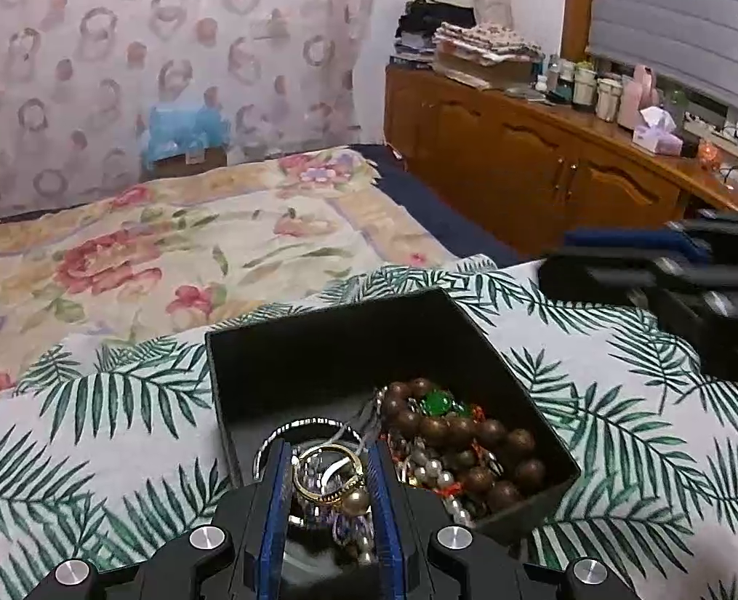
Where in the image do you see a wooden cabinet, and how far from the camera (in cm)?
(536,167), 141.1 cm

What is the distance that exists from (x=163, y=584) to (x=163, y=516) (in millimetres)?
147

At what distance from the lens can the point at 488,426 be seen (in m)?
0.19

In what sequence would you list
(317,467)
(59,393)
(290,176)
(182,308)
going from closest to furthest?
(317,467) < (59,393) < (182,308) < (290,176)

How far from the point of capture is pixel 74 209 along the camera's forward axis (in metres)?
1.10

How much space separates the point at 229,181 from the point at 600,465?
1204 mm

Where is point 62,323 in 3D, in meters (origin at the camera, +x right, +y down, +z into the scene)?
(-0.577, 0.032, 0.704)

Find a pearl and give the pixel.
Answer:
(355, 502)

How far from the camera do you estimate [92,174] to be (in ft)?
5.34

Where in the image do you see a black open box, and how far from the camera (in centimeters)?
(252, 371), 21.8 centimeters

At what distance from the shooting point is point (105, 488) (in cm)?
18.5

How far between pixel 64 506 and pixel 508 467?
0.723 feet

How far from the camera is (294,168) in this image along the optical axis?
1.31 metres

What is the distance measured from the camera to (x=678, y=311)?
0.10m

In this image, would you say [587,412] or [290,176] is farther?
[290,176]

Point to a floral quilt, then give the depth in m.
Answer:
[158, 254], 0.909 m

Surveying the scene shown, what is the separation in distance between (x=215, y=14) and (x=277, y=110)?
542 millimetres

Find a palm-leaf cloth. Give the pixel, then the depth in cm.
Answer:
(41, 429), 20.7 cm

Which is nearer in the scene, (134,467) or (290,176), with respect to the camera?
(134,467)

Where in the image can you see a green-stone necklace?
(438, 404)

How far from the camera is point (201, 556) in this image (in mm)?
67

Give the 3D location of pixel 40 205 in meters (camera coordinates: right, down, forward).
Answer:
(-1.425, -0.458, 1.551)

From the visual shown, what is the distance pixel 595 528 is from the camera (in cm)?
18.9
